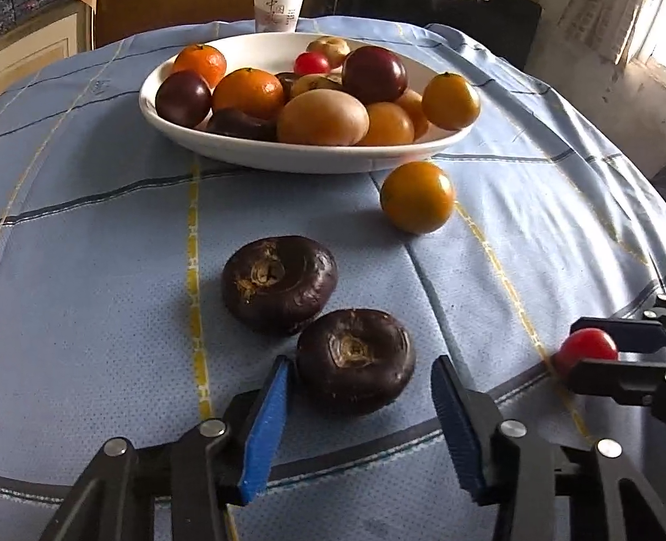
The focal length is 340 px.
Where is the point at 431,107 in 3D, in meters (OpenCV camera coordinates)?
(0.058, -0.099, 0.182)

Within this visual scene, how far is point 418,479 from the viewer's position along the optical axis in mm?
106

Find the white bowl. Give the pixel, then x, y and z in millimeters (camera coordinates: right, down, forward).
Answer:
(202,147), at (-69, -64, 159)

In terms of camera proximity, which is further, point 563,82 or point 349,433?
point 563,82

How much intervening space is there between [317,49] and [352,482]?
13.21 inches

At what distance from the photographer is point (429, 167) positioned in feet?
0.524

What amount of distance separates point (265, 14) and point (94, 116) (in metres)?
0.253

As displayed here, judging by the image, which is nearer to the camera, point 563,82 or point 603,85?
point 603,85

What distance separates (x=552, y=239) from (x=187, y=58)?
30.6cm

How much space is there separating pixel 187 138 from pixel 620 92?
5.313 ft

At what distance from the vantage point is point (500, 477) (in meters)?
0.060

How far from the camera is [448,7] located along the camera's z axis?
98.1 cm

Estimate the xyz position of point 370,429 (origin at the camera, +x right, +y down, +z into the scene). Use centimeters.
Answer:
(1.3, 6.0, 11.7)

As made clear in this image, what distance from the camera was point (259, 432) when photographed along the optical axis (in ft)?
0.260

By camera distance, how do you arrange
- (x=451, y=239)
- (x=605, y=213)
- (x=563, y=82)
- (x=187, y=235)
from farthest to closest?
(x=563, y=82)
(x=605, y=213)
(x=451, y=239)
(x=187, y=235)

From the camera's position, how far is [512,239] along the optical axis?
7.56 inches

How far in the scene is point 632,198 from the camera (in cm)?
26.6

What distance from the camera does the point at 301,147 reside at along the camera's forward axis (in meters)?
0.151
